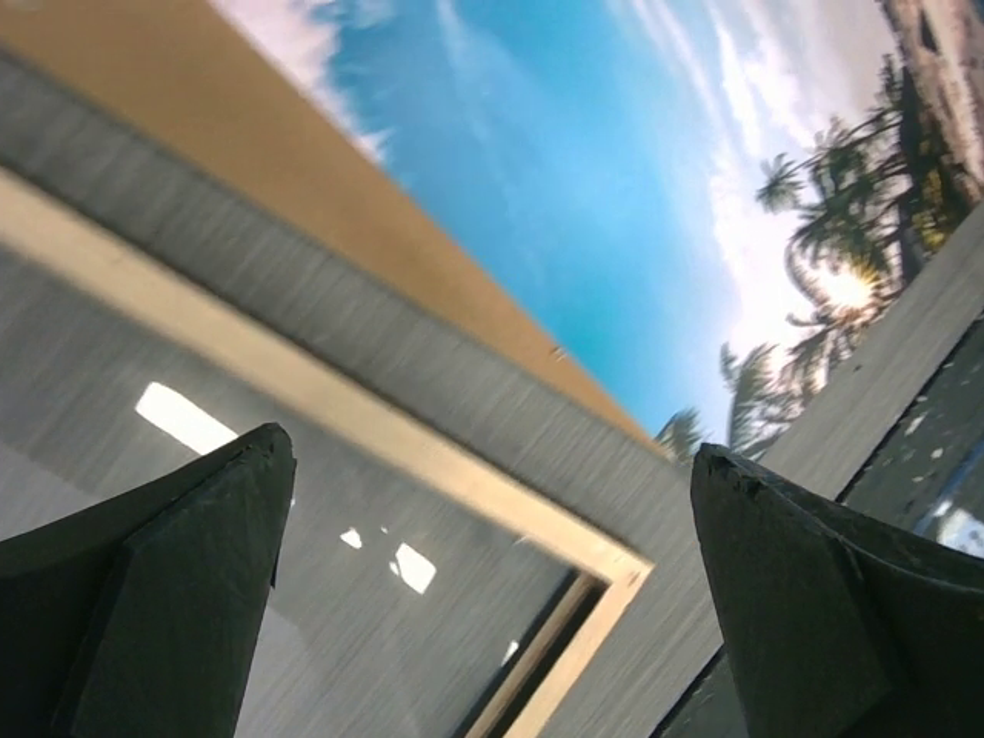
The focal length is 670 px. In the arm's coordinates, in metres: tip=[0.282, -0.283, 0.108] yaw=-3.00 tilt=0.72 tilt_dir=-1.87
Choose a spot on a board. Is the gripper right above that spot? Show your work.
Board: pixel (240, 139)
Where the gripper would land: (402, 364)
Gap right in the picture ≈ -0.048 m
Gap up in the picture ≈ 0.074 m
Picture right, in the arm's axes = (cos(yaw), sin(yaw)) = (cos(-3.00), sin(-3.00)) = (-0.990, -0.141)
Picture up, in the arm's axes = (-sin(yaw), cos(yaw)) = (0.141, -0.990)
Move = gap right × picture right + gap up × picture up = -0.048 × (-0.990, -0.141) + 0.074 × (0.141, -0.990) = (0.058, -0.066) m
Goal = tip + move = (0.282, -0.283) + (0.058, -0.066) = (0.340, -0.349) m
Length of the move = √(0.058² + (-0.066)²) = 0.088 m
Lined up (within 0.02 m)? 0.088 ≥ 0.02, so no
